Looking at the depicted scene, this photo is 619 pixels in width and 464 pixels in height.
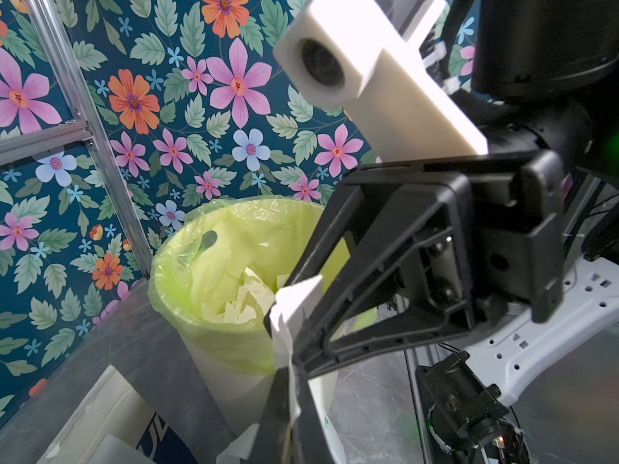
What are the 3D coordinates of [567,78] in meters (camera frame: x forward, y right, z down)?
(0.122, 0.113, -0.063)

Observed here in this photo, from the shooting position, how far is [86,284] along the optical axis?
59.0 centimetres

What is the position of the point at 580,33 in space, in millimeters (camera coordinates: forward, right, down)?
(115, 111, -76)

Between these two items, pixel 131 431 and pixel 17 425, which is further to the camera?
pixel 17 425

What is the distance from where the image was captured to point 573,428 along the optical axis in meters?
0.44

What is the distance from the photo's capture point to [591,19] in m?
0.11

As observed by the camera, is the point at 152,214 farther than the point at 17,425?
Yes

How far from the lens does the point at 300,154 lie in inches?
21.96

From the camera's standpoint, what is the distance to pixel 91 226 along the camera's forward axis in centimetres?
59.7

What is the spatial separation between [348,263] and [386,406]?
476mm

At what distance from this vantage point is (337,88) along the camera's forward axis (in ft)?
0.31

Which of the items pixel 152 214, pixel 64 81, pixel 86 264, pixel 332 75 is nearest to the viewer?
pixel 332 75

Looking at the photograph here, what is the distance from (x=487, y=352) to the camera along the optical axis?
0.36m

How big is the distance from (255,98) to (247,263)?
0.30m

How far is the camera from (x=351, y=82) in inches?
3.62

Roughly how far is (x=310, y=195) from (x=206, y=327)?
1.365ft

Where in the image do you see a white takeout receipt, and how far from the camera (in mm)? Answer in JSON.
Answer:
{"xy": [294, 306], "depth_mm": 112}

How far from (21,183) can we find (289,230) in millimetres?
515
